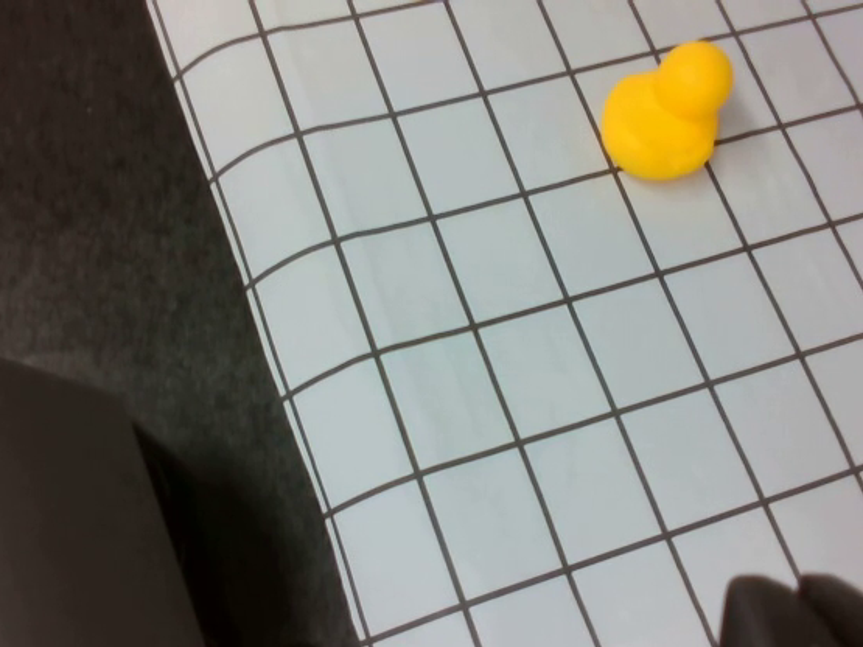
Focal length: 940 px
Does the duck measure less than 8 cm from side to side? Answer yes or no.
Yes.
How far away from the viewer does the duck sit? A rough figure will do.
38 cm.
